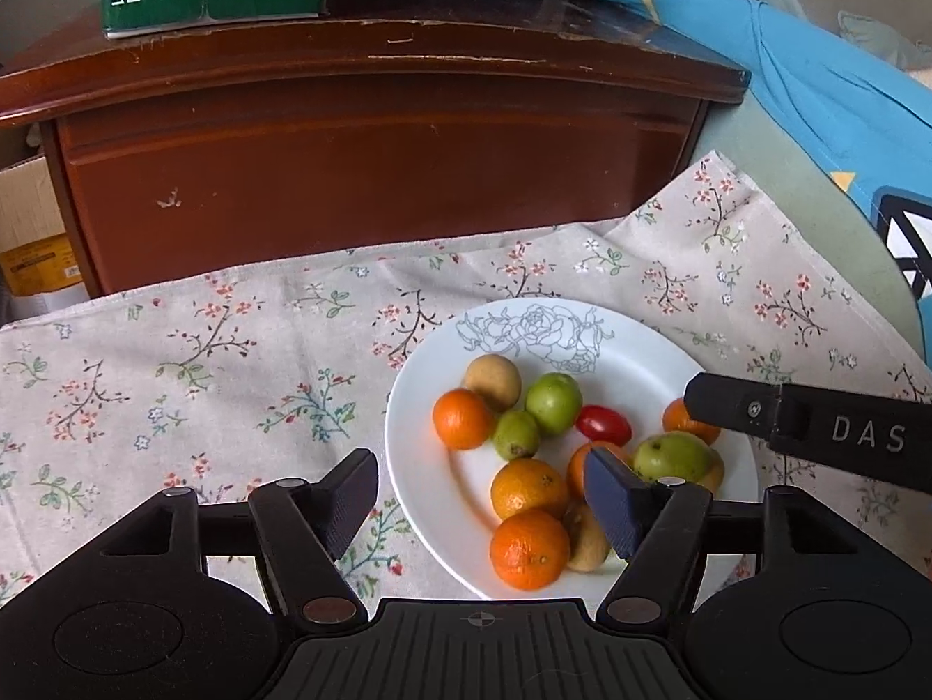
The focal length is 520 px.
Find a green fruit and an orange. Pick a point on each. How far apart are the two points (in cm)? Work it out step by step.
Green fruit: at (553, 401), depth ≈ 25.4 cm
Orange: at (461, 418), depth ≈ 23.9 cm
Offset in the image plane ≈ 4.5 cm
Depth offset = 25.4 - 23.9 = 1.5 cm
Total distance = √(offset in the image plane² + depth offset²) = √(4.5² + 1.5²) = 4.7 cm
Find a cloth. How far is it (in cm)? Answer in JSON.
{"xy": [133, 375], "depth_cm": 24.8}
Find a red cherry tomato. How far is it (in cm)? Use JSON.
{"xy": [602, 422], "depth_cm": 26.2}
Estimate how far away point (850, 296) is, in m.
0.278
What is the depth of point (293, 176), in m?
0.278
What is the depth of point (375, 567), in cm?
21.1
